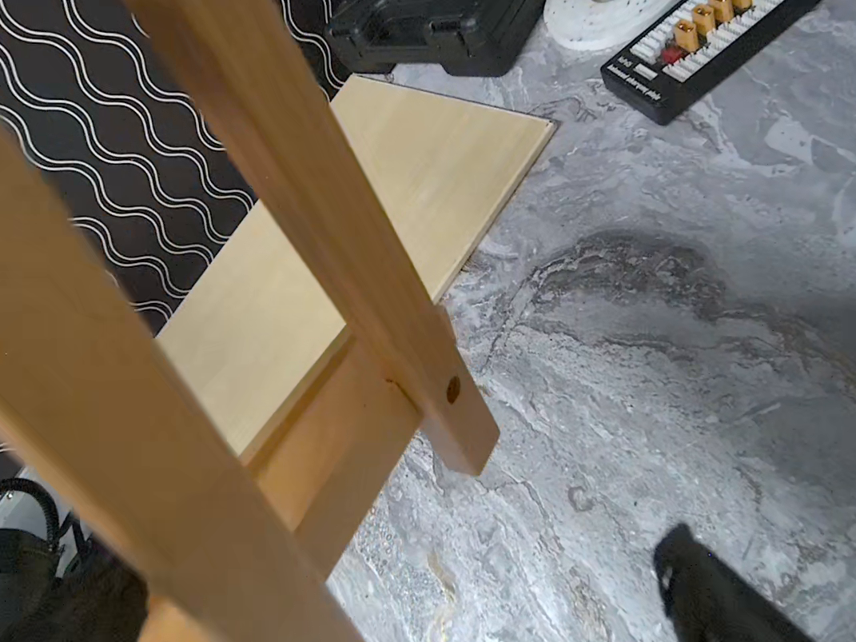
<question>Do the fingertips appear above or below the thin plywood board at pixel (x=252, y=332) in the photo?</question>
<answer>below</answer>
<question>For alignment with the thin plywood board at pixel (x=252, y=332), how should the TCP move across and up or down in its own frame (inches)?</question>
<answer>5.9 left, 7.3 down</answer>
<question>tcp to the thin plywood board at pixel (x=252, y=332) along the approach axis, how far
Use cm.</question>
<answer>36.3</answer>
